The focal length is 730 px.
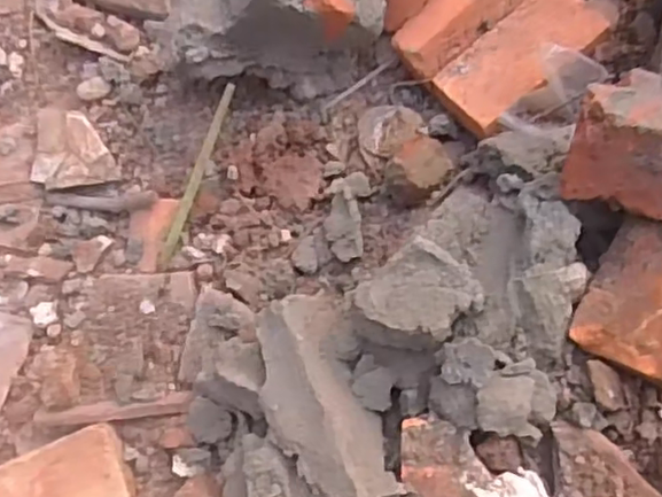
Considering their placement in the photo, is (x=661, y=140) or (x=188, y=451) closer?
(x=661, y=140)

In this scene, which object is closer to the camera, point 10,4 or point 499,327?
point 499,327

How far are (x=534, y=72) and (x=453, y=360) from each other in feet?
0.97

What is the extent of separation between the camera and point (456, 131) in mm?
698

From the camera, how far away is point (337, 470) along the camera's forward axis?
1.660 feet

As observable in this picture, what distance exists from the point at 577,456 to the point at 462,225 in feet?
0.64

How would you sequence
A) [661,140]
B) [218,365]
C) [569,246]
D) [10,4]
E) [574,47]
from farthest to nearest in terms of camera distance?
[10,4] > [574,47] > [218,365] > [569,246] > [661,140]

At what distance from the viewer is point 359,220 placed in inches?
25.84

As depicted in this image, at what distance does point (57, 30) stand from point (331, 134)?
29.0 centimetres

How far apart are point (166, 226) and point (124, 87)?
5.78 inches

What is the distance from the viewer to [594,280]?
0.52m

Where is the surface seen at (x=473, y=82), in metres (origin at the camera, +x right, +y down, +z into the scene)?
(0.133, -0.154, 0.675)

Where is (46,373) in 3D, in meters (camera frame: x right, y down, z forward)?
(-0.250, 0.113, 0.681)

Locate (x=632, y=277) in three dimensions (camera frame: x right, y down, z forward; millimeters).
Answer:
(217, 20, 500)

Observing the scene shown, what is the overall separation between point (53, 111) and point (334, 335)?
0.37 metres

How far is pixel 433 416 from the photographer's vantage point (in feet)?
1.75

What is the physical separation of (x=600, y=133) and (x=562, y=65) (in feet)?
0.54

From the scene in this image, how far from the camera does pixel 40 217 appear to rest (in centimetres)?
73.9

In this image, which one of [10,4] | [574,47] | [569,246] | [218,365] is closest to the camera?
[569,246]

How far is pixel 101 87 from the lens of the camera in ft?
2.45

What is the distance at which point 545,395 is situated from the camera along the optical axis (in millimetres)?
518

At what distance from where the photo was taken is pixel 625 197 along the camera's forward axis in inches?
19.69

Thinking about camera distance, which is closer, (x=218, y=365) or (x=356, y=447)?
(x=356, y=447)
